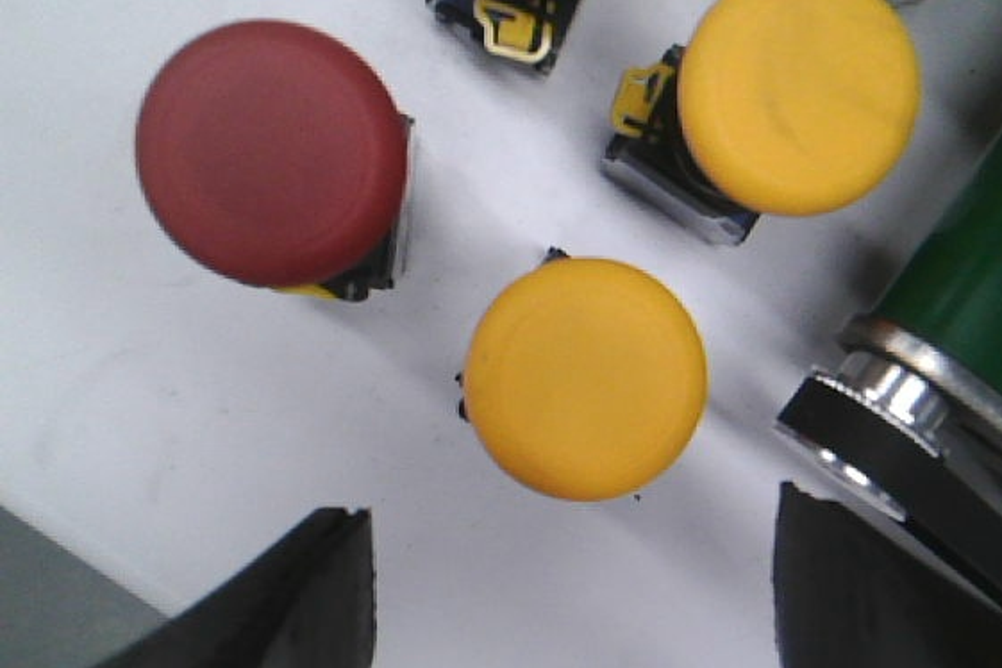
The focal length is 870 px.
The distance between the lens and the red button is 127 millimeters.
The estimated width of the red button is 38 millimeters.
